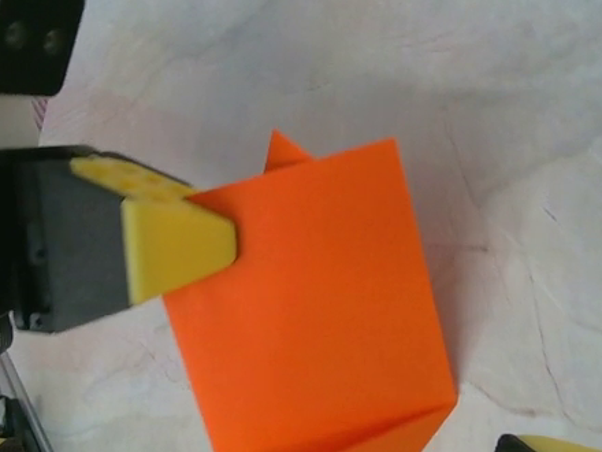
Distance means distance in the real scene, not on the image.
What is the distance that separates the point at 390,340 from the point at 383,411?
0.025m

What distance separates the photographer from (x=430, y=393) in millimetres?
181

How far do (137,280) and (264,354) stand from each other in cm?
5.1

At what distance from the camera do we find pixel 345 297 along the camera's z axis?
0.584ft

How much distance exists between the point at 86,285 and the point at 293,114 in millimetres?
150

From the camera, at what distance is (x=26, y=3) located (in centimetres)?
17.1

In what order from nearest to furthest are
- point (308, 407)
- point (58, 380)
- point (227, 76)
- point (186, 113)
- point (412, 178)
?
point (308, 407) → point (412, 178) → point (227, 76) → point (186, 113) → point (58, 380)

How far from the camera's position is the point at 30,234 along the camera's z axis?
178mm

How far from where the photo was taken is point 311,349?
0.596ft

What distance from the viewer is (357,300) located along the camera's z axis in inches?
7.00

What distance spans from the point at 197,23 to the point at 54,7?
0.211m

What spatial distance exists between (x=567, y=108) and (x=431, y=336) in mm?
83

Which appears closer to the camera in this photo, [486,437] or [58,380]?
[486,437]

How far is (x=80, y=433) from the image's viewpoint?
0.415m

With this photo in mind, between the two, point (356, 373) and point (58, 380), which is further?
point (58, 380)

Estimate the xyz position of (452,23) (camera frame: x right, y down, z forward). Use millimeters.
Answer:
(58, -77, 218)

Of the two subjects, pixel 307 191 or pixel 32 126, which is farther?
pixel 32 126

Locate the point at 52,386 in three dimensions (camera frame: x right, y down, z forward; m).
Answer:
(-0.236, 0.152, 0.481)

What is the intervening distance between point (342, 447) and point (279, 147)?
0.347 feet

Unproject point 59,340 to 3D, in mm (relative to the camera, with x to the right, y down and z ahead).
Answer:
(-230, 109, 488)

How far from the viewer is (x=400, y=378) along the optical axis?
0.590ft

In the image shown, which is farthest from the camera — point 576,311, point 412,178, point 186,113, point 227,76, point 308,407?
point 186,113

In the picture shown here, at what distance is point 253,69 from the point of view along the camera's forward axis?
1.042ft
